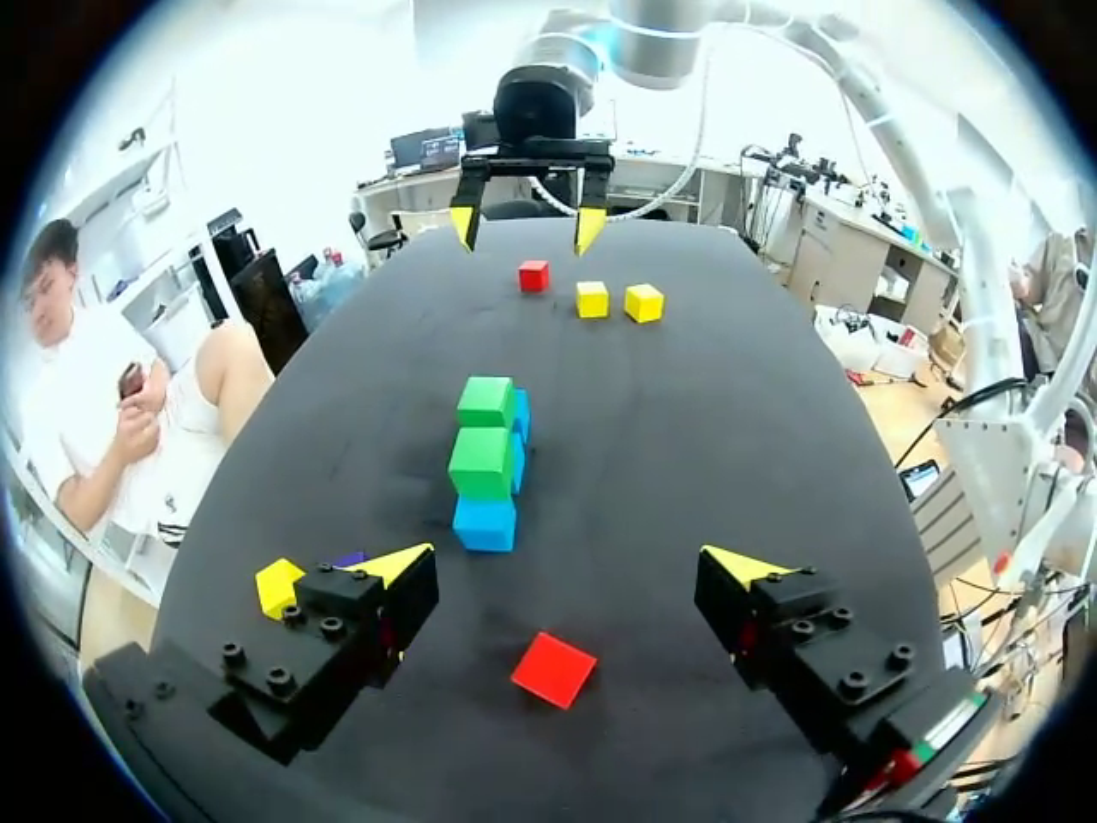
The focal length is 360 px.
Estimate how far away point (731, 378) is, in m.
0.316
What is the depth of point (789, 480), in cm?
23.5
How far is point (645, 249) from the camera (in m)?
0.537
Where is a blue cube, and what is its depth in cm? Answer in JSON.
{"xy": [485, 523], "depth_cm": 19.3}
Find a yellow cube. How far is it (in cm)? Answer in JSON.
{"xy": [641, 299], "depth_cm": 35.8}
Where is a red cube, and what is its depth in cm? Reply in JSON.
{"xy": [535, 278], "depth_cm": 42.3}
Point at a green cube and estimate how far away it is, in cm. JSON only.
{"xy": [482, 462], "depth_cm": 18.6}
